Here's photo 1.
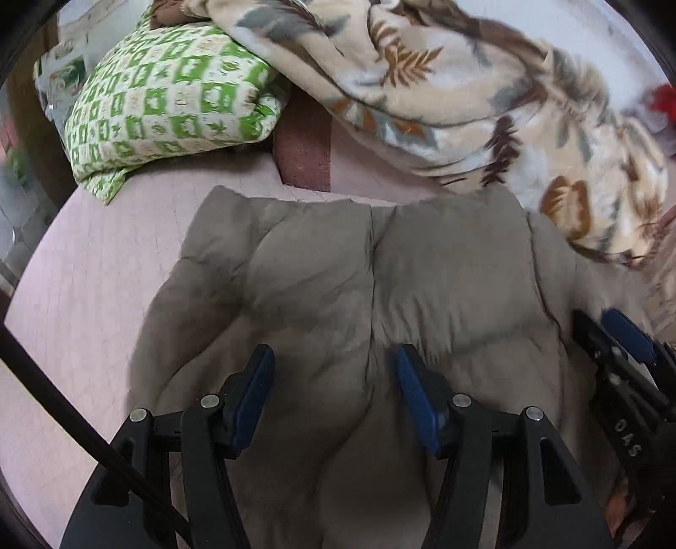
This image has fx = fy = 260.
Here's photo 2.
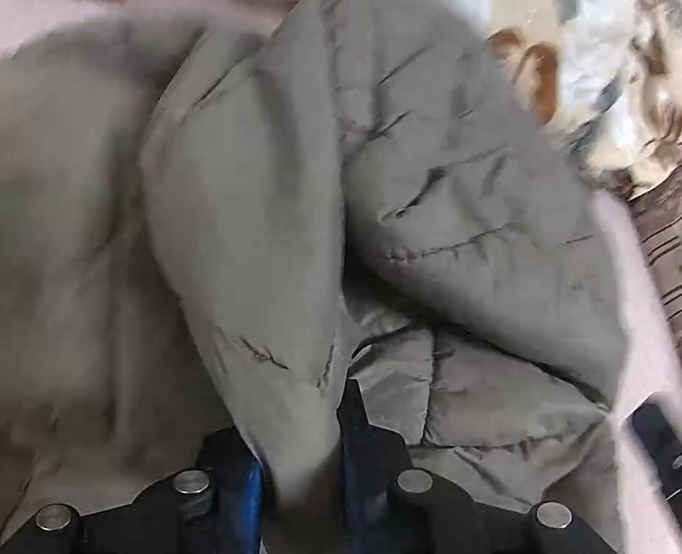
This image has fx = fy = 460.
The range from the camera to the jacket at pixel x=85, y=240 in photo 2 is 148 mm.
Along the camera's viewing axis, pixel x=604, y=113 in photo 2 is 433 mm out.
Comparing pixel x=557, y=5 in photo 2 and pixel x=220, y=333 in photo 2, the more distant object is pixel x=557, y=5 in photo 2.
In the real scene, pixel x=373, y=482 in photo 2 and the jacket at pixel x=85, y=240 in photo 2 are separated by 133 mm, point to point.
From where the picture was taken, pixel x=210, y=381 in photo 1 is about 112 mm away.
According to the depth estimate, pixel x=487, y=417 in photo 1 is 60 mm from the camera.
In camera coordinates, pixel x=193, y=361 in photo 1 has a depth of 122 mm.
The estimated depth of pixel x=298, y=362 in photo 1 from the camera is 111 mm.
